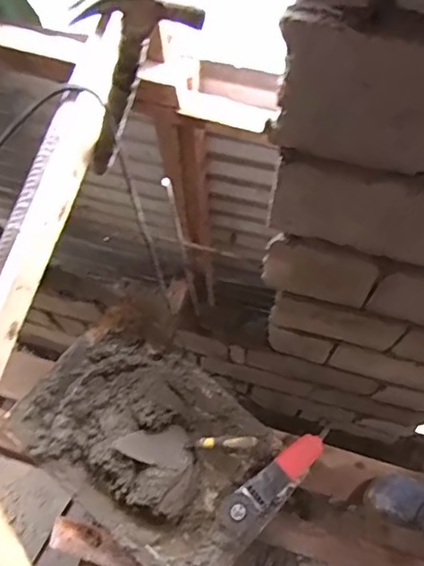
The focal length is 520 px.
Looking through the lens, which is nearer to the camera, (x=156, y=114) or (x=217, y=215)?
(x=156, y=114)

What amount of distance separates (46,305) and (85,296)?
0.793 ft

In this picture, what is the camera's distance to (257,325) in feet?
4.887

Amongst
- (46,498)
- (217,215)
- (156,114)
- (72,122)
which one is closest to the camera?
(72,122)

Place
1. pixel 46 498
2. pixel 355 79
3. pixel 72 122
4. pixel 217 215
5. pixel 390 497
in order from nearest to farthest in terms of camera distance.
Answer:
pixel 355 79 < pixel 72 122 < pixel 390 497 < pixel 217 215 < pixel 46 498

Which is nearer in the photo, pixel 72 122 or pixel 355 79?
pixel 355 79

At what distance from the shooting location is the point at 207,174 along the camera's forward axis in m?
1.177

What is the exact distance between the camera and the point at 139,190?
130.1cm

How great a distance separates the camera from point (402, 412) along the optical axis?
5.616ft

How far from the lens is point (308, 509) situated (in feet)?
6.053

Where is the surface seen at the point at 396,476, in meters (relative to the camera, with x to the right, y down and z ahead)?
(0.432, 0.452, 1.181)

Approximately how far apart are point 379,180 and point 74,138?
40.2 centimetres

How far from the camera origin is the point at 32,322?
2054 mm

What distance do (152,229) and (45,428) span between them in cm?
57.0

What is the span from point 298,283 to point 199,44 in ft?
1.489

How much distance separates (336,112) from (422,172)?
0.140 m

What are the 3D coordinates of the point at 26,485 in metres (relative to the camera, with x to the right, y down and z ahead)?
(-0.777, 0.852, 2.166)

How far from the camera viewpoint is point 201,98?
884mm

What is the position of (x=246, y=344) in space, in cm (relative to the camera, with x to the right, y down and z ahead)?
(10.1, 18.0, 150.9)

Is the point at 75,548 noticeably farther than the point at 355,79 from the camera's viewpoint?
Yes

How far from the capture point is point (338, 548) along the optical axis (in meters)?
1.191

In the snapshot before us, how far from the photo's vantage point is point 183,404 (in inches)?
47.82

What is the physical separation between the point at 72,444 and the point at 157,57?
83.8 cm
